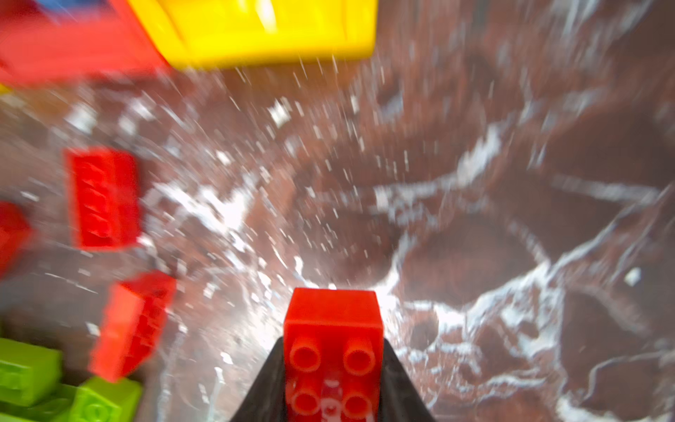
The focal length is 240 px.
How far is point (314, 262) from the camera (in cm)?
16.9
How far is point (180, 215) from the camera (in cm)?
17.9
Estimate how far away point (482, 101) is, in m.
0.148
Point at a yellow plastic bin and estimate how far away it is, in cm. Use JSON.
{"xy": [202, 32], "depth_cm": 12.7}
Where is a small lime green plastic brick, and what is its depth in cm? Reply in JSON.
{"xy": [106, 402], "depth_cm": 17.4}
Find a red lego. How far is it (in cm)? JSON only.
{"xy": [134, 317], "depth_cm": 15.5}
